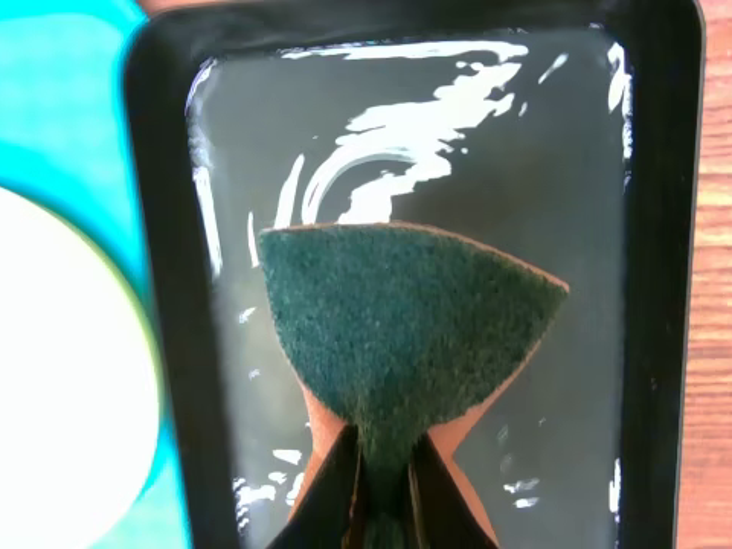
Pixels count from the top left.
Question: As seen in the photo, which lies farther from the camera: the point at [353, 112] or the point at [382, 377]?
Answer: point at [353, 112]

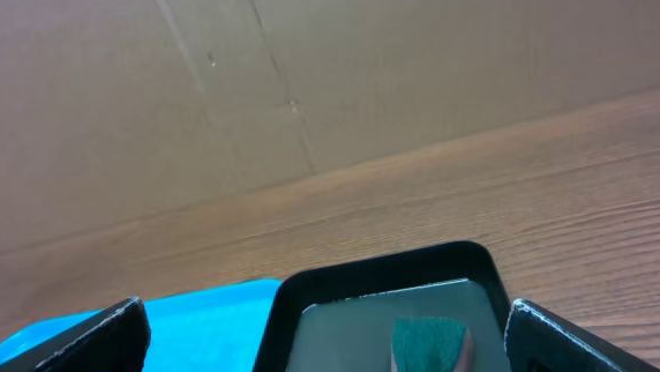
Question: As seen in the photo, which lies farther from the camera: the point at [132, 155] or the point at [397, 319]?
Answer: point at [132, 155]

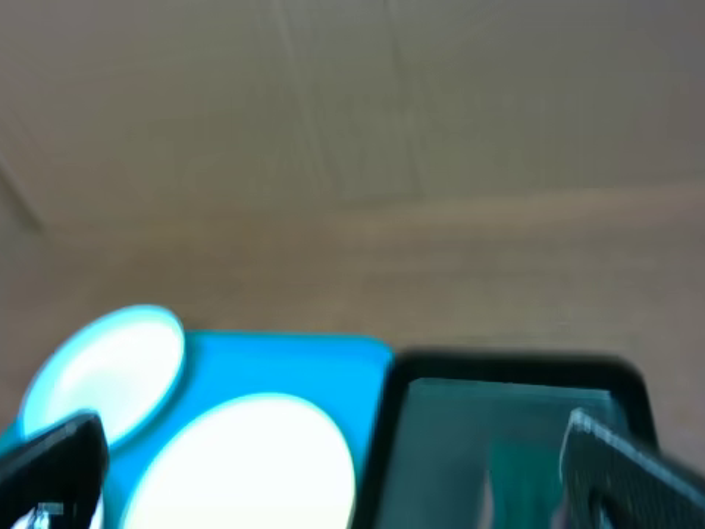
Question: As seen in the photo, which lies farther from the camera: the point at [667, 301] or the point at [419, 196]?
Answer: point at [419, 196]

